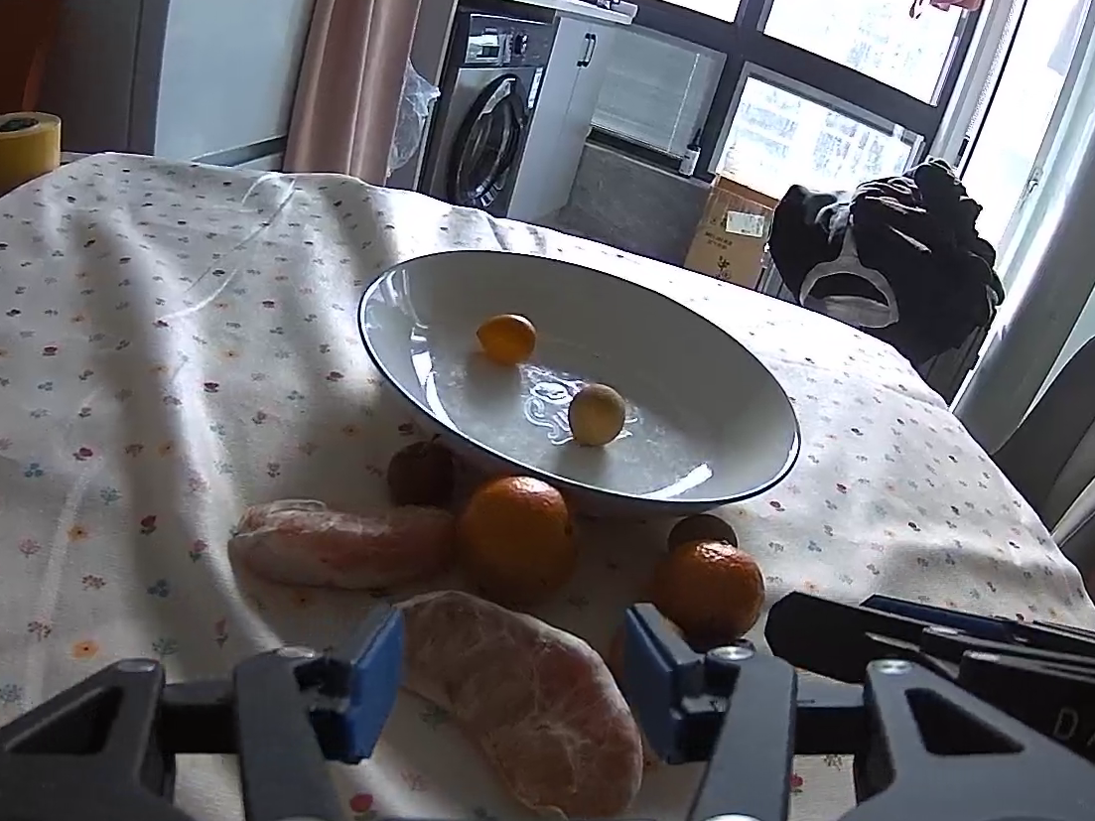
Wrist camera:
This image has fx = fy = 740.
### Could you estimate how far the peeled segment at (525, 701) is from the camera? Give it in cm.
19.8 cm

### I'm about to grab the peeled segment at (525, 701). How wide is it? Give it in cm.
4.3 cm

